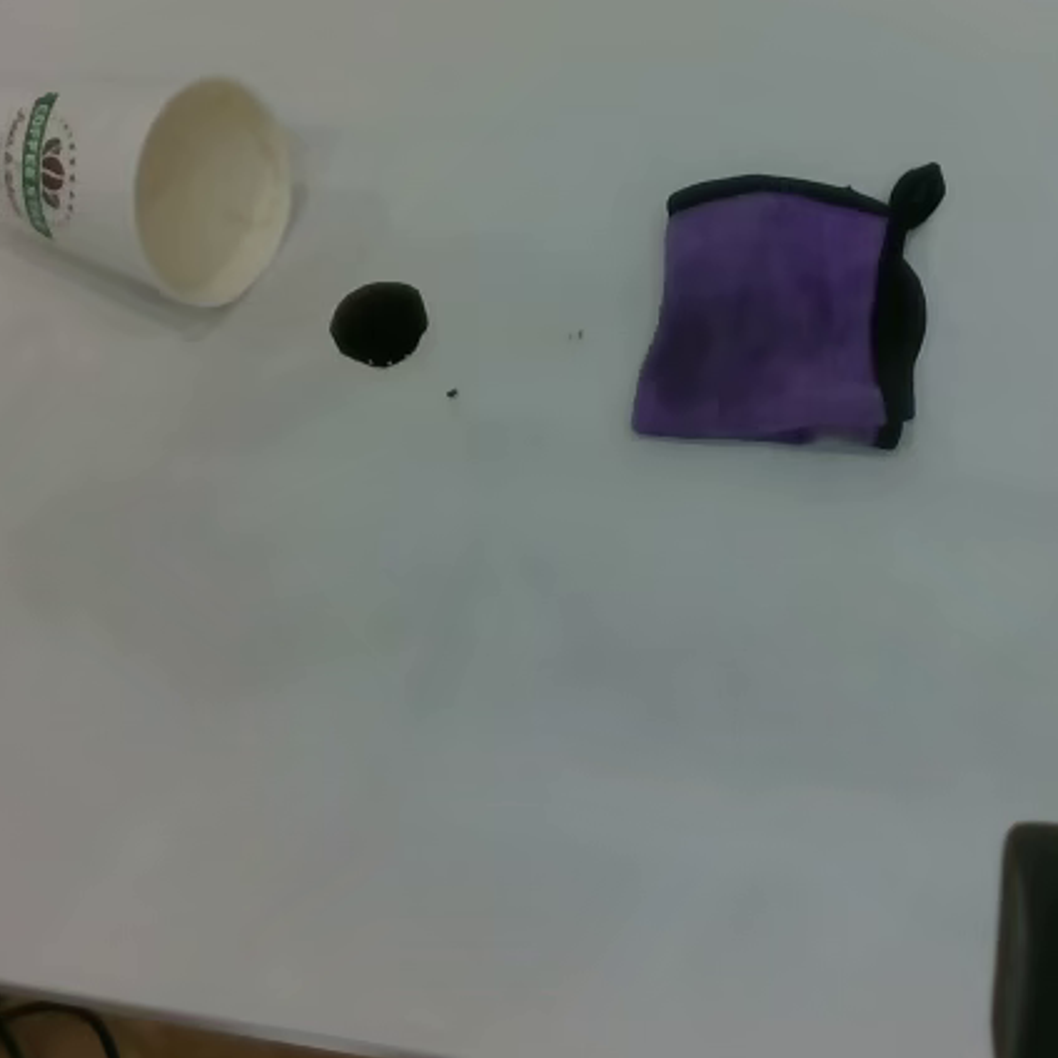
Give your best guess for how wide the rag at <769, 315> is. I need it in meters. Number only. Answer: 0.105
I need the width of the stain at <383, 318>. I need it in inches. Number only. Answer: 1.5
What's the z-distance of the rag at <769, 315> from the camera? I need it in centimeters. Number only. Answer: 58.5
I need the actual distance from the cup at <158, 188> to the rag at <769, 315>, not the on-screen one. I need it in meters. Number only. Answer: 0.242
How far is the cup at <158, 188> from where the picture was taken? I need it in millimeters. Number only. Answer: 594
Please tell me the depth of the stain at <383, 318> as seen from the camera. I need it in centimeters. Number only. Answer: 61.2
